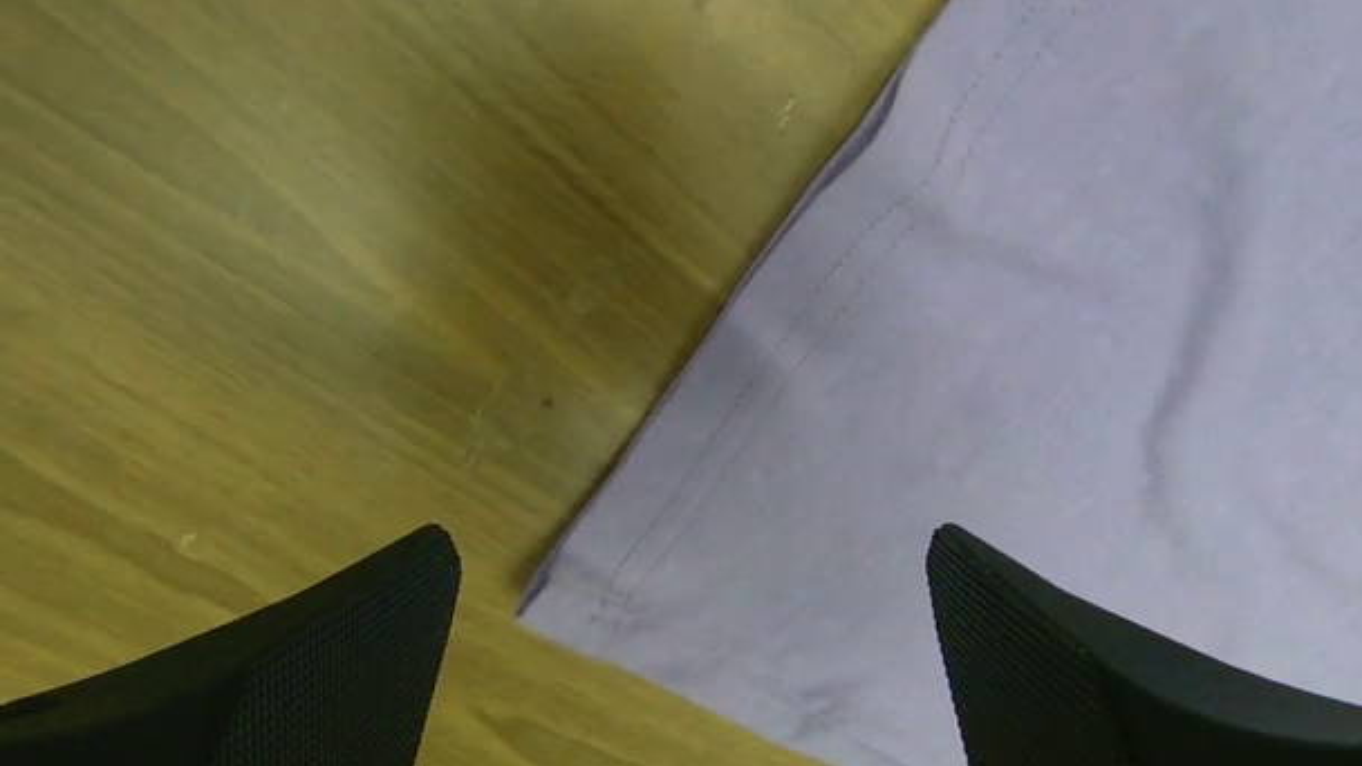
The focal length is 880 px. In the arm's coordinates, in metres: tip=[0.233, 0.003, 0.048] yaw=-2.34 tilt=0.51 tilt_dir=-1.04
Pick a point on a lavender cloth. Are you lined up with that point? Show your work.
Lavender cloth: pixel (1103, 310)
Going straight down, the gripper lands at: (667, 443)
Error right in the picture ≈ 0.094 m
Error up in the picture ≈ 0.025 m
Picture right, in the arm's axes = (cos(yaw), sin(yaw)) = (cos(-2.34), sin(-2.34)) = (-0.696, -0.718)
Picture up, in the arm's axes = (-sin(yaw), cos(yaw)) = (0.718, -0.696)
Move = error right · picture right + error up · picture up = 0.094 · (-0.696, -0.718) + 0.025 · (0.718, -0.696) = (-0.047, -0.085) m
Goal = tip + move = (0.233, 0.003) + (-0.047, -0.085) = (0.186, -0.082) m
Length of the move = √((-0.047)² + (-0.085)²) = 0.097 m
Lined up (within 0.02 m)? 0.097 ≥ 0.02, so no
